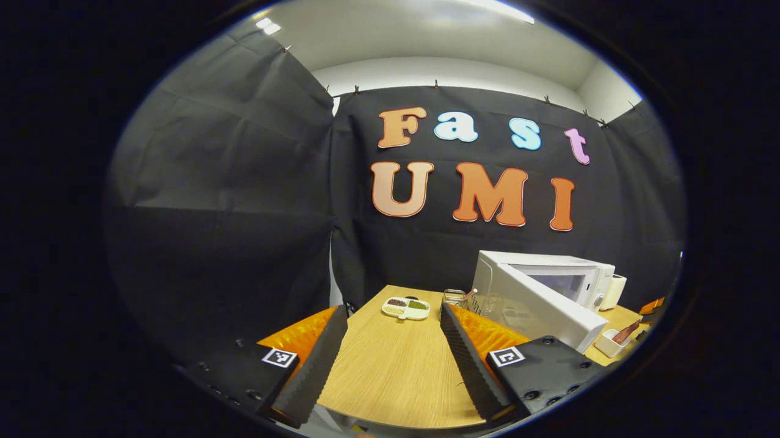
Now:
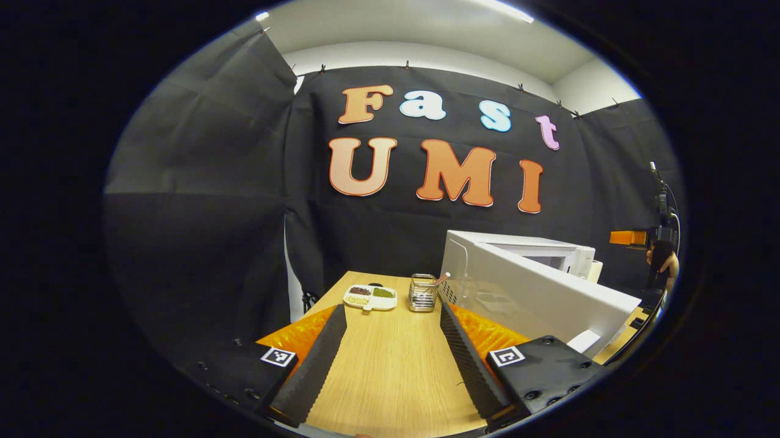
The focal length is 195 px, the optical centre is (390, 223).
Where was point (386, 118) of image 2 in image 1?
[423, 141]
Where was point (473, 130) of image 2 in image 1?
[505, 150]
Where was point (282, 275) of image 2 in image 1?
[325, 287]
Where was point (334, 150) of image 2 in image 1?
[376, 173]
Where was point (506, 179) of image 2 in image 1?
[538, 198]
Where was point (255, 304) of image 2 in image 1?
[297, 310]
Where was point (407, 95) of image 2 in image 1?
[440, 117]
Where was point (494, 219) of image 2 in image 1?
[526, 239]
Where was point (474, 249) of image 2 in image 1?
[497, 269]
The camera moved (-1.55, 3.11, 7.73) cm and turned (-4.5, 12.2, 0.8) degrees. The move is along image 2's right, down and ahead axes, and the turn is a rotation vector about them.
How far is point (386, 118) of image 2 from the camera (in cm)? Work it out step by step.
Same point in image 1: (423, 141)
Lens distortion: too large to triangulate
Estimated depth ≈ 86.9 cm
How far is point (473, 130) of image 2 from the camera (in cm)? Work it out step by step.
Same point in image 1: (505, 150)
Lens distortion: too large to triangulate
Estimated depth ≈ 83.6 cm
